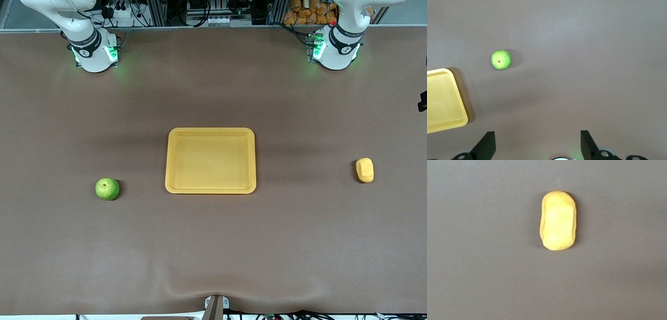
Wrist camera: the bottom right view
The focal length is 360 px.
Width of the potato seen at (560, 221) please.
From the image, the width of the potato seen at (560, 221) is estimated at 0.057 m.

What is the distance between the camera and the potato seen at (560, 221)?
Along the camera's viewing axis, the potato seen at (560, 221) is 0.540 m out.

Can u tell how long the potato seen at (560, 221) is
Judging from the image, the potato seen at (560, 221) is about 0.093 m long.

